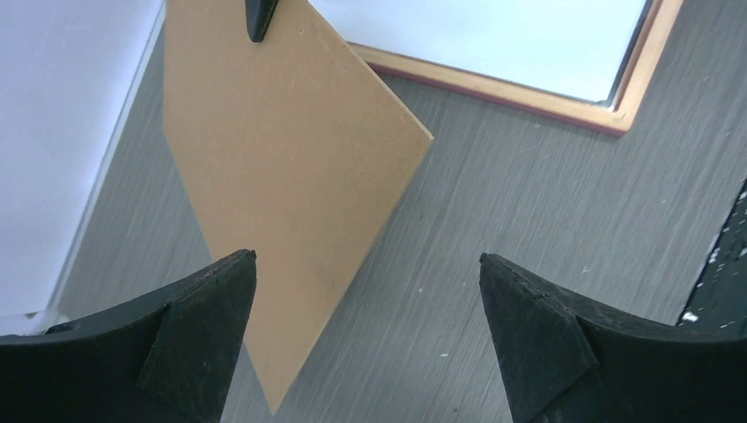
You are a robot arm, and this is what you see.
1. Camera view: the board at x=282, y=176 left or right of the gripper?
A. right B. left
B. left
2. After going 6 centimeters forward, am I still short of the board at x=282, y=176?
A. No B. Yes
B. Yes
